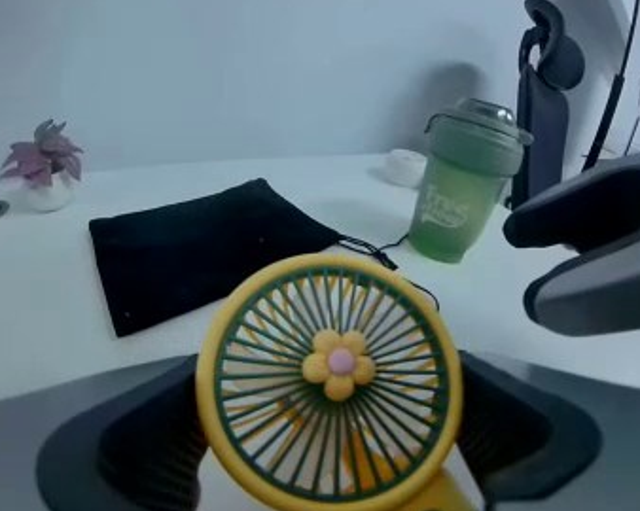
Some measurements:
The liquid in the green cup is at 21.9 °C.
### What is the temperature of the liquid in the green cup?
21.9 °C

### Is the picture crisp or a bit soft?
A bit soft and blurry

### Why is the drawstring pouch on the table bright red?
The drawstring pouch isn't red; it is black.

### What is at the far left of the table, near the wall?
A small potted plant

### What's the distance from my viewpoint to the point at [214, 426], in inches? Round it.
3

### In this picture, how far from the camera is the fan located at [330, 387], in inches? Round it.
4

